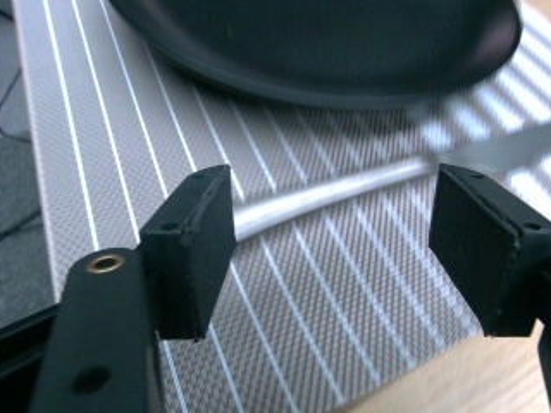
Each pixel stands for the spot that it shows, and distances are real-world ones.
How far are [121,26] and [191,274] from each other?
170 mm

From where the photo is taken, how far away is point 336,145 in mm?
160

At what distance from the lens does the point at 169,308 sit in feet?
0.259

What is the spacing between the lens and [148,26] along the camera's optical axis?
0.164 meters

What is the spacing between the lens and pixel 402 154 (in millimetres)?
159

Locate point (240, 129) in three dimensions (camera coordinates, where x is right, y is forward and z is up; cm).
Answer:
(-1.5, 16.1, 3.3)

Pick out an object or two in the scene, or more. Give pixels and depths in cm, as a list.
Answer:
- grey striped placemat (326, 336): 11.5 cm
- black round plate (326, 43): 19.3 cm
- silver table knife (360, 183): 14.4 cm

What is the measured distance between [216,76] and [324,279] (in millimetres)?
87

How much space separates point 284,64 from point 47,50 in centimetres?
10.9

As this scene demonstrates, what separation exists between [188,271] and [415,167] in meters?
0.108

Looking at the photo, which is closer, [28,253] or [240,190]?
[240,190]

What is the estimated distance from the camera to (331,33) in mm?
198

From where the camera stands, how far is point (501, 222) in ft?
0.240

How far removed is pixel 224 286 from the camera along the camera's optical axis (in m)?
0.123

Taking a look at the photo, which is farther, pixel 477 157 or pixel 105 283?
pixel 477 157

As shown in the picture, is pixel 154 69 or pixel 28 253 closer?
pixel 154 69

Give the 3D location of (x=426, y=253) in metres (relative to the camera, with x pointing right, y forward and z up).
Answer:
(0.056, 0.133, -0.017)

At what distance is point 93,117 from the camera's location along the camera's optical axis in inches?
6.32
